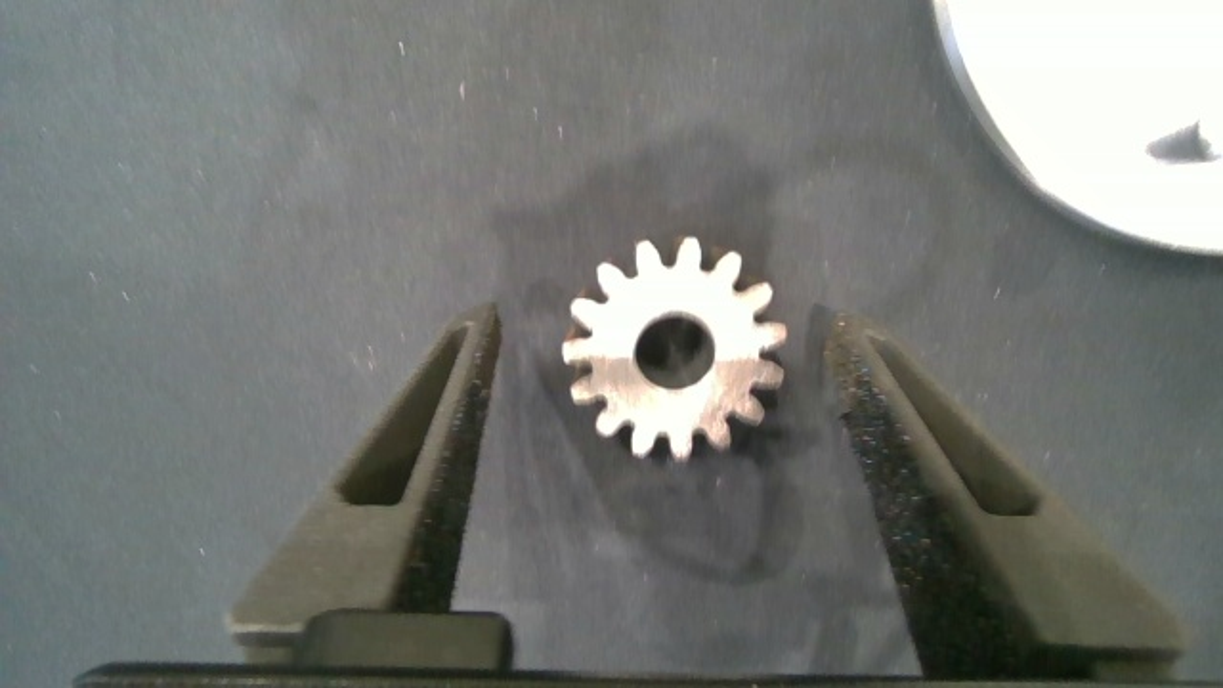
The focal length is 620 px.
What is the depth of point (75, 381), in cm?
14.3
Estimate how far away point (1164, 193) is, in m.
0.128
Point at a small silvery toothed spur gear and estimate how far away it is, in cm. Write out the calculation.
Pixel: (669, 360)
Endpoints: (666, 437), (683, 239)
Size in the image = √((683 − 666)² + (437 − 239)²) = 199 px
Real size ≈ 3.8 cm
Distance = focal length × real size / size in the image = 620 × 3.8 / 199 = 11.8 cm
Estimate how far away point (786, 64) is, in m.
0.129
